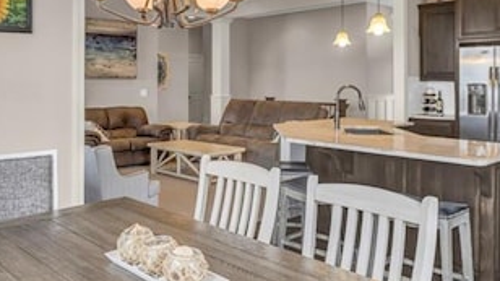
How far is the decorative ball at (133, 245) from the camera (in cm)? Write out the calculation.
Endpoints: (144, 225), (122, 259)
True size: about 12.0 cm
Size in the image = sqrt((144 - 122)^2 + (259 - 225)^2) = 40 px
Focal length: about 490 px
Distance = focal length * true size / size in the image = 490 * 12.0 / 40 = 147.0 cm
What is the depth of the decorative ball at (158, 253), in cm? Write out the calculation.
Endpoints: (167, 235), (147, 274)
True size: about 12.3 cm
Size in the image = sqrt((167 - 147)^2 + (274 - 235)^2) = 44 px
Distance = focal length * true size / size in the image = 490 * 12.3 / 44 = 137.0 cm
